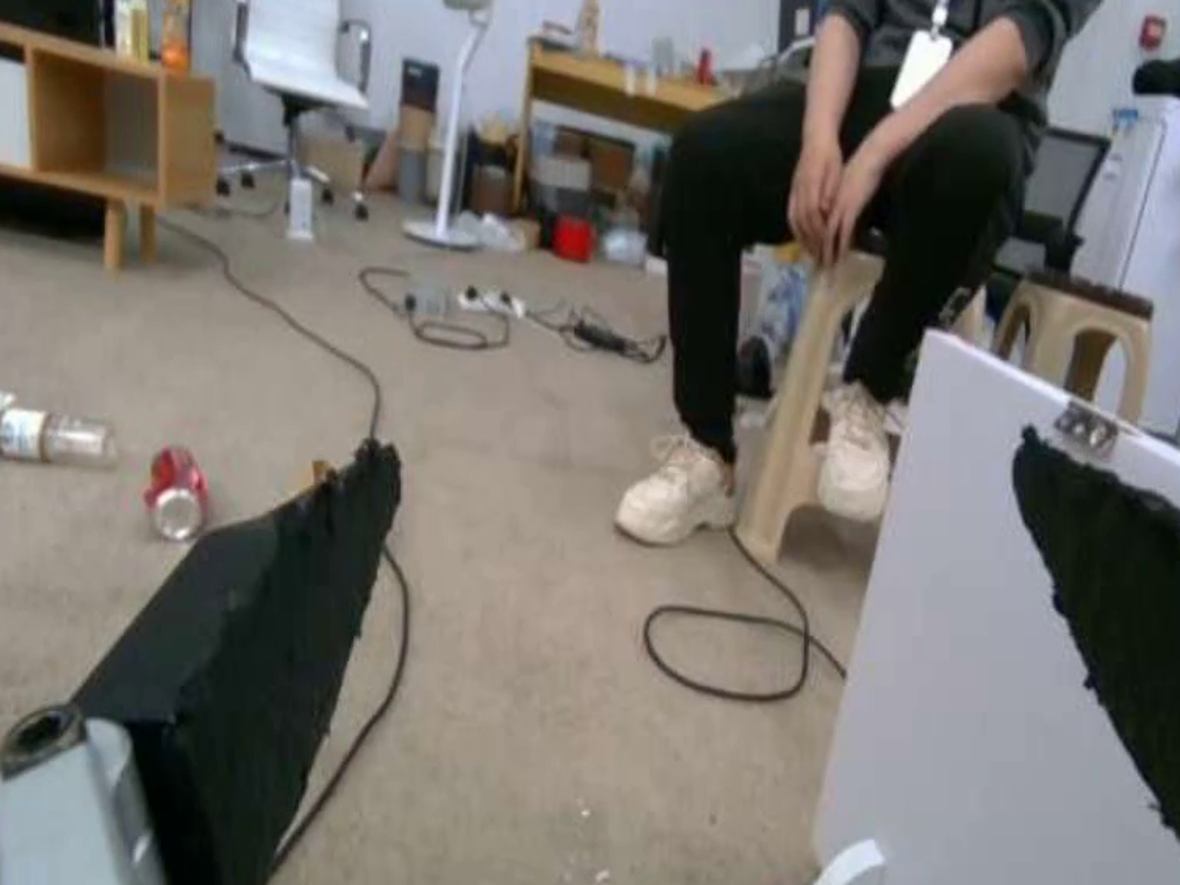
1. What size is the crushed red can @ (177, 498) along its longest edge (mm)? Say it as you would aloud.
One hundred seventeen millimetres.
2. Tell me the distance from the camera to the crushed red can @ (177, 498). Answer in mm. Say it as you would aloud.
Nine hundred sixty-three millimetres.
